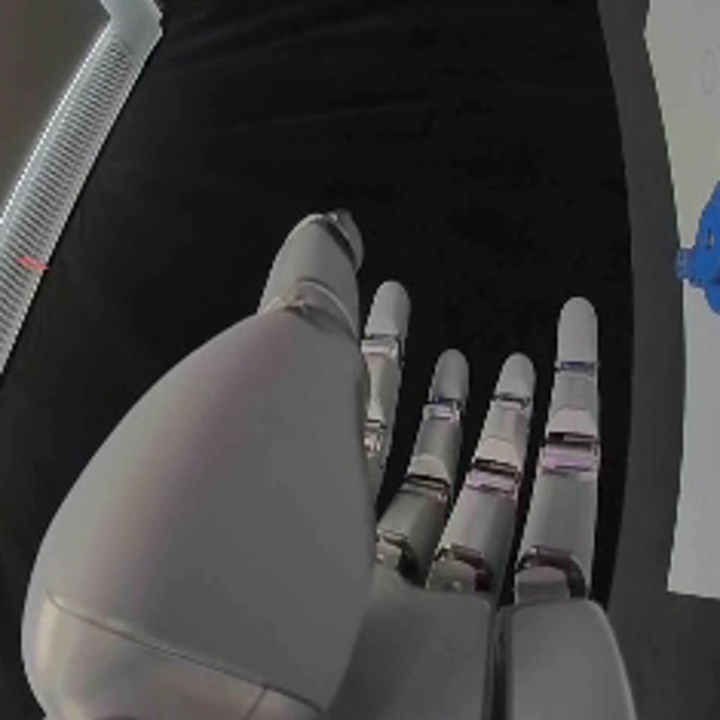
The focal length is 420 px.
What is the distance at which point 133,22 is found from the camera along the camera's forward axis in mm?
1152

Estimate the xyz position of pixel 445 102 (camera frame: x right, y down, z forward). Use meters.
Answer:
(0.176, -0.384, 0.738)

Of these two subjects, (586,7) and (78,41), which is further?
(78,41)

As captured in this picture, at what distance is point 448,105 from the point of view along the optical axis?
733 millimetres

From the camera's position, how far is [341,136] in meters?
0.792

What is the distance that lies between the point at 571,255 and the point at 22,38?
58.70 inches

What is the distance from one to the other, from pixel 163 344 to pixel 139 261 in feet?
0.729

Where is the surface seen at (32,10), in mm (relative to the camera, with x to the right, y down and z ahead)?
(-970, -861, 824)

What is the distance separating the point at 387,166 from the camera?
739 millimetres

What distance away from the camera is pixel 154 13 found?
3.944 ft

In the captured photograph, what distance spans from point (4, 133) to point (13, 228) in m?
0.245

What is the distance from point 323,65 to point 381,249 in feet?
1.457

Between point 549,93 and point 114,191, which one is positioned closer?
point 549,93

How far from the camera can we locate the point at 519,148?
66.8 centimetres

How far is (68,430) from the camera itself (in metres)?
0.790

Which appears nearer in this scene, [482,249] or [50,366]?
[482,249]

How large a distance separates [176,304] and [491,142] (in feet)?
2.163

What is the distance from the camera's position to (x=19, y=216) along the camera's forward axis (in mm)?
927

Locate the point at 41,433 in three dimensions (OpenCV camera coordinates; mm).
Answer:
(-756, 162, 813)

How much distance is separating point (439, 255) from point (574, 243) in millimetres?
213

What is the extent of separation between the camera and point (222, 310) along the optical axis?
2.491ft
